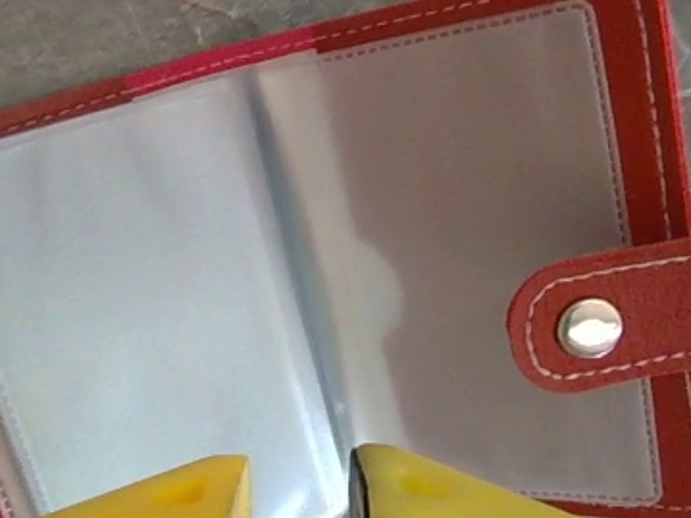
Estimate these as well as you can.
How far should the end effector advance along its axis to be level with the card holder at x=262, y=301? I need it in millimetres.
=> ~54mm.
